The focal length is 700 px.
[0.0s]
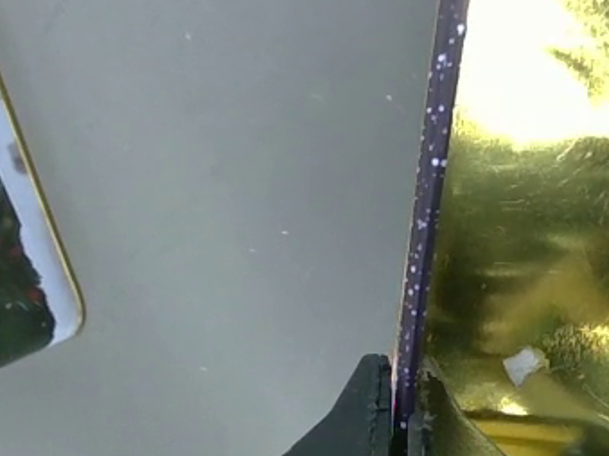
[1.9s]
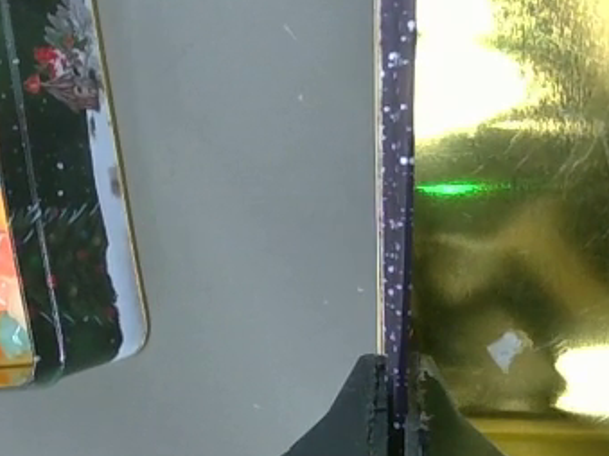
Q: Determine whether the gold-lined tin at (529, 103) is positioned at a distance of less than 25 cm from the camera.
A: yes
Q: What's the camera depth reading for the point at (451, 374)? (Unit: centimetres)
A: approx. 19.0 cm
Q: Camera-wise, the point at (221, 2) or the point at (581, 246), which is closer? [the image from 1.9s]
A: the point at (581, 246)
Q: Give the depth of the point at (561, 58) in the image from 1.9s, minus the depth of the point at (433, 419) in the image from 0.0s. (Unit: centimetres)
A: 6.8 cm
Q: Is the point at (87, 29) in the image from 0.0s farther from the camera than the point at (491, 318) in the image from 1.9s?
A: yes
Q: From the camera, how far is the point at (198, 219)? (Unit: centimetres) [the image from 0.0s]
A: approx. 25.7 cm
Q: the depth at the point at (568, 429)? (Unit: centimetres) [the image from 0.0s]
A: approx. 18.1 cm
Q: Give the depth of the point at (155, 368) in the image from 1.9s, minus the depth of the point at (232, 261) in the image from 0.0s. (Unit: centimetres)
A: 4.4 cm
